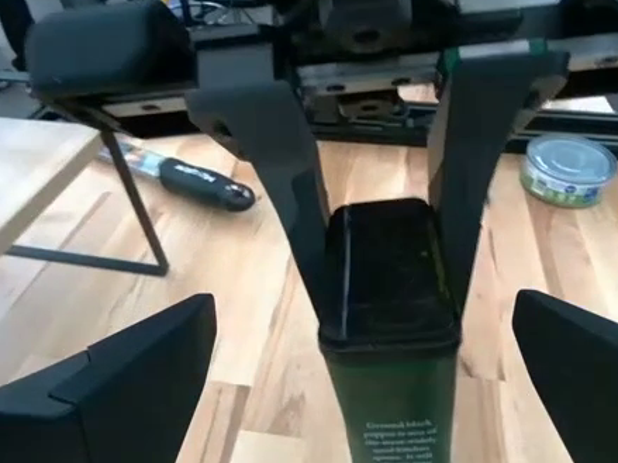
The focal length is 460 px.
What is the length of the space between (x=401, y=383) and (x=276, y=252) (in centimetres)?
32.9

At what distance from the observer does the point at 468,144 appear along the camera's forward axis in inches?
4.75

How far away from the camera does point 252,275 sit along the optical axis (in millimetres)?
408

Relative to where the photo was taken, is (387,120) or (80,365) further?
(387,120)

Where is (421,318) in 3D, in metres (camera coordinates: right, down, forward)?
(0.025, 0.019, 0.099)

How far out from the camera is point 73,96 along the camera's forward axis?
0.418ft

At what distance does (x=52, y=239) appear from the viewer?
45.9cm

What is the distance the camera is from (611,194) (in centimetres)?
46.9

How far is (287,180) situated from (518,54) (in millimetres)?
67

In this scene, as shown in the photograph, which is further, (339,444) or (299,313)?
(299,313)

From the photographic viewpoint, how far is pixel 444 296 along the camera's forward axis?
4.08 inches

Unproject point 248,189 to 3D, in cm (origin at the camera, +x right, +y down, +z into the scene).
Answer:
(-5.9, -4.2, 45.8)

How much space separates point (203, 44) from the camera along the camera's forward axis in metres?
0.126

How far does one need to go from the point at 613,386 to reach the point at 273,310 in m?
0.318

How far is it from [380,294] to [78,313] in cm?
35.4

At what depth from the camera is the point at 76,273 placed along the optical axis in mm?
421

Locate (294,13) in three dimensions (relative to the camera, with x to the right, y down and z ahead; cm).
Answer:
(-0.4, -6.1, 12.7)

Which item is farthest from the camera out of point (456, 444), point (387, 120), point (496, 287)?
point (387, 120)

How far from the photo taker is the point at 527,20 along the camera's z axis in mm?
127

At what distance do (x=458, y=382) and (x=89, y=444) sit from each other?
305 millimetres

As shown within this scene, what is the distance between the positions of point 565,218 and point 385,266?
0.406 metres

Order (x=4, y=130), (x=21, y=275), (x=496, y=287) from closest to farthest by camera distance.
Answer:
(x=4, y=130) < (x=496, y=287) < (x=21, y=275)

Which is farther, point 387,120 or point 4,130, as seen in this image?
point 387,120
